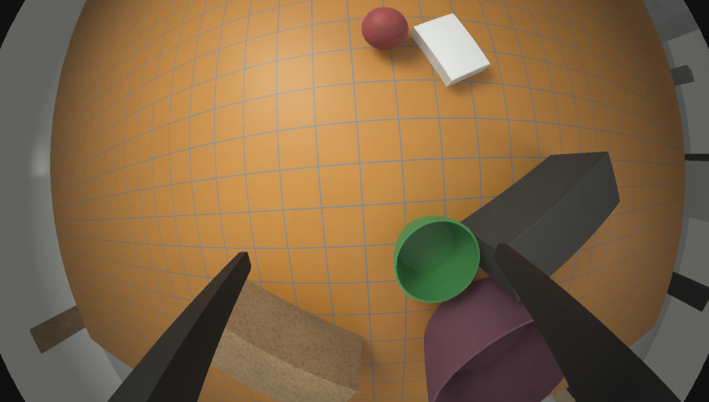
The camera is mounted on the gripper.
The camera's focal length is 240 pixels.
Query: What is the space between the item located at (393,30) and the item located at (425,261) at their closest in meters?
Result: 0.15 m
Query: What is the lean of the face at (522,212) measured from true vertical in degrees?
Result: 0°
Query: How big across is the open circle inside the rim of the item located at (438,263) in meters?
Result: 0.07 m
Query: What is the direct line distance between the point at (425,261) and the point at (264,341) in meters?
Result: 0.16 m
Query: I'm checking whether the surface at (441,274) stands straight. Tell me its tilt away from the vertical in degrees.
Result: 12°
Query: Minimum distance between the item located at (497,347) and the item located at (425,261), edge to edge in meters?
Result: 0.02 m
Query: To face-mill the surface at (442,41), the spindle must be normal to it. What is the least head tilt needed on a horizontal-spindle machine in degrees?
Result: 90°
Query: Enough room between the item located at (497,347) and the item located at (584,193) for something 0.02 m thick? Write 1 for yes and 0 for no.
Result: 0
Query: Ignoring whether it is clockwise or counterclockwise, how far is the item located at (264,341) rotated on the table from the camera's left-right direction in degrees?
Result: 26°
